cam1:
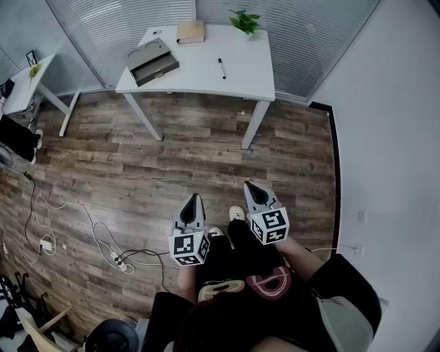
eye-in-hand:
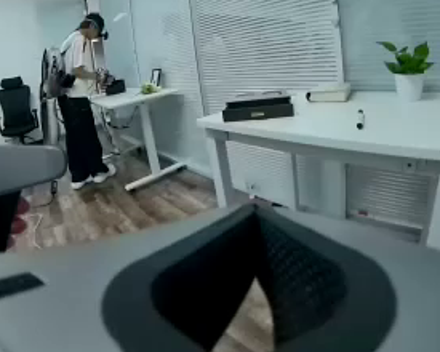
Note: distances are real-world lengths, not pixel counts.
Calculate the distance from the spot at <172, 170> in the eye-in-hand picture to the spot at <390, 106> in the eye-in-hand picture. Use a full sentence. The Euclidean distance from the spot at <172, 170> in the eye-in-hand picture to the spot at <390, 106> in the eye-in-hand picture measures 190.0 cm.
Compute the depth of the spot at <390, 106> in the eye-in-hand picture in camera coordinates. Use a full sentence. The distance between the lens and the spot at <390, 106> in the eye-in-hand picture is 63.7 cm.
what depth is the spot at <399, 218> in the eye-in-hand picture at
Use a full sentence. Relative to the camera, the spot at <399, 218> in the eye-in-hand picture sits at a depth of 108.2 cm.
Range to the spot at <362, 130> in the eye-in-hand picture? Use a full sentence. Seen from the camera, the spot at <362, 130> in the eye-in-hand picture lies at a depth of 52.1 cm.
